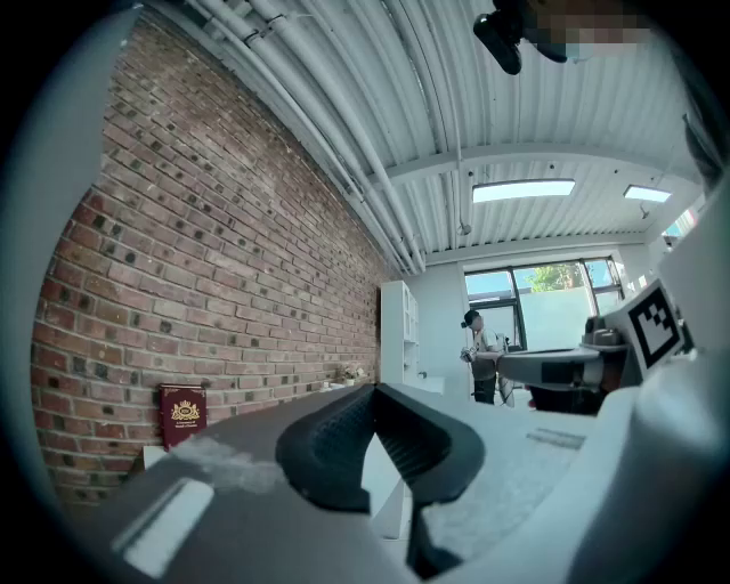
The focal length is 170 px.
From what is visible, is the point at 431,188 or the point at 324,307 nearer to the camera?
the point at 324,307

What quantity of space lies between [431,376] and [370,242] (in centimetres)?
211.0

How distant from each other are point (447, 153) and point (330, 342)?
77.54 inches

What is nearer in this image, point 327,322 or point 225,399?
point 225,399

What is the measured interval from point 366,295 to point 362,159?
4.509ft

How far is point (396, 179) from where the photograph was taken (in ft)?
4.92

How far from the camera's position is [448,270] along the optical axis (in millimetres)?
2887

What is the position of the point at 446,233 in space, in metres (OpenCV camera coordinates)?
(1.238, -1.003, 2.538)

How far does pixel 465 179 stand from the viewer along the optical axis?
157.5 centimetres

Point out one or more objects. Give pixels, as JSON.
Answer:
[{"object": "book", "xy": [184, 414]}]

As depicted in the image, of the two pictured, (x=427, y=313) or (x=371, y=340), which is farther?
(x=427, y=313)

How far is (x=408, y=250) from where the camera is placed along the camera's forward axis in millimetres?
2465

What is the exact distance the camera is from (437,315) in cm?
271.4

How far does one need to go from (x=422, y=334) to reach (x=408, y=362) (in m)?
0.89

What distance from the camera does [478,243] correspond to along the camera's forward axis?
2650mm

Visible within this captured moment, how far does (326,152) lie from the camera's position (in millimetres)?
1038

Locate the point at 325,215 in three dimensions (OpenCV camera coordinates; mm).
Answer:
(-341, -625, 1236)

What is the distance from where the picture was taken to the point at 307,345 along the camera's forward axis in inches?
37.05
